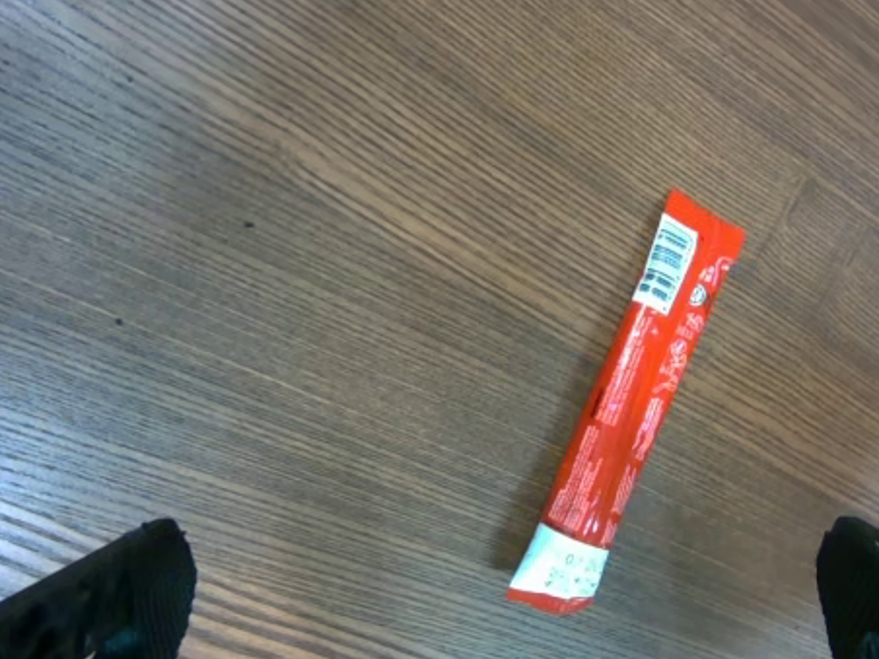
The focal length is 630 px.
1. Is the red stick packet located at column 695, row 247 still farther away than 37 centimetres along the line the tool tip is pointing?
no
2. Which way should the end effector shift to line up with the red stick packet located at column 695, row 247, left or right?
The answer is right.
